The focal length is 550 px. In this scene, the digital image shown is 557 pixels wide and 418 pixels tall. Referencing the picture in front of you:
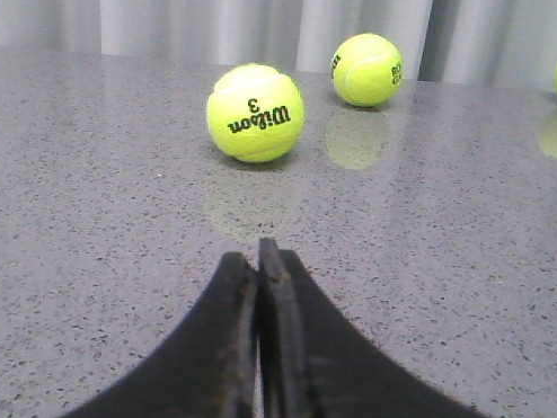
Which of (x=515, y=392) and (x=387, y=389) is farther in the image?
(x=515, y=392)

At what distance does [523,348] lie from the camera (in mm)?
242

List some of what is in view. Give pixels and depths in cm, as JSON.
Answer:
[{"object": "Wilson tennis ball", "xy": [255, 114], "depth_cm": 34.5}]

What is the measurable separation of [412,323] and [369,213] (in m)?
0.10

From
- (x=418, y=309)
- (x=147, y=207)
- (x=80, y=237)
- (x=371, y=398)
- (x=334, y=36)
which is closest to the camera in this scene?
(x=371, y=398)

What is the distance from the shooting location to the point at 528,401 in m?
0.21

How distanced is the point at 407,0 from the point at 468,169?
27.7cm

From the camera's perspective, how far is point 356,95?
1.644 feet

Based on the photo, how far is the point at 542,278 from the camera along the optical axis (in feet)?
0.95

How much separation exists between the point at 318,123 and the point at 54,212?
0.809ft

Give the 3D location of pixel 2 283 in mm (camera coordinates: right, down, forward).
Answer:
(-122, 33, 246)

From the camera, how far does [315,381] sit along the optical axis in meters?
0.07

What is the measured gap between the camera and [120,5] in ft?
1.97

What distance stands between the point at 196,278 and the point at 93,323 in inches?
2.03

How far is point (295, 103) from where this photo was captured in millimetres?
357

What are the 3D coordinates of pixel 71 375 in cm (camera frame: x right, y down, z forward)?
(-7.4, 6.0, 20.4)

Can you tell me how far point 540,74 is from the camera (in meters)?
0.64

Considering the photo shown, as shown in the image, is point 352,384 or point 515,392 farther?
point 515,392
